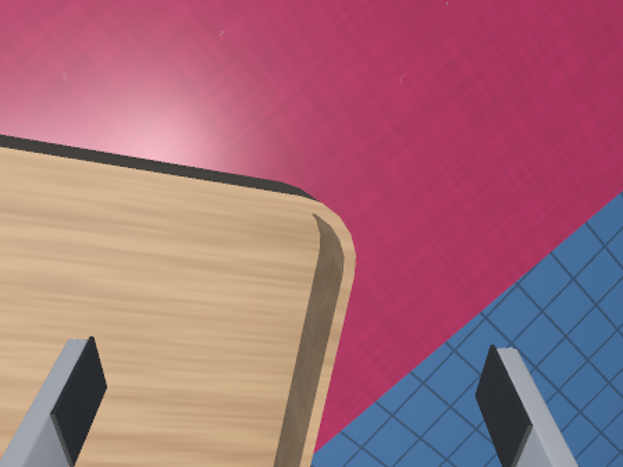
What's the depth of pixel (x=474, y=43) in this frame? Answer in centimeters.
22.9

does the tray at (x=63, y=264) sit further than 40 centimetres away from the lens
Yes or no?
No.

Is pixel (x=566, y=27) less than 40 centimetres away from where the picture was taken? Yes or no?
Yes.

I want to know how far pixel (x=576, y=243) is from the camera. Answer in centimeters.
27.3

I want to know how far pixel (x=608, y=207) is from the camera. Answer in centimeters.
27.3

When you look at this photo, can you tell me which of the two, pixel (x=377, y=277) or pixel (x=59, y=131), is positioned farther away from the camera that took it?
pixel (x=377, y=277)

